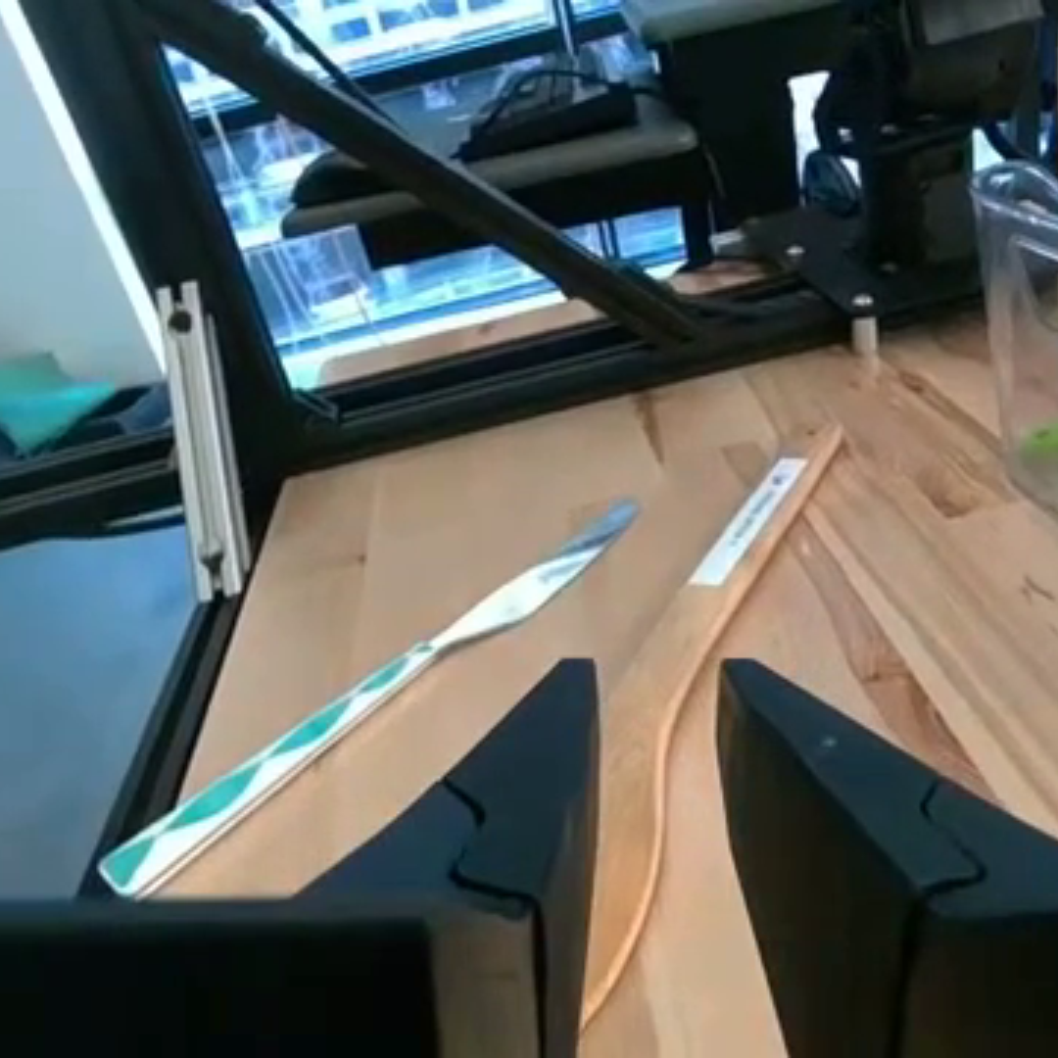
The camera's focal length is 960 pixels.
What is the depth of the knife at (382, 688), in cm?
33.3
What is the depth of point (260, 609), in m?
0.39
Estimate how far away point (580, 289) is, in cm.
47.1
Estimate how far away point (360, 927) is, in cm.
3.4
